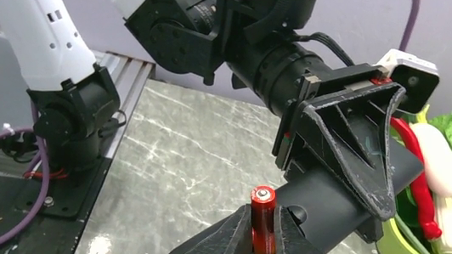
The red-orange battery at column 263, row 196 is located 13mm from the end effector's fingertips.
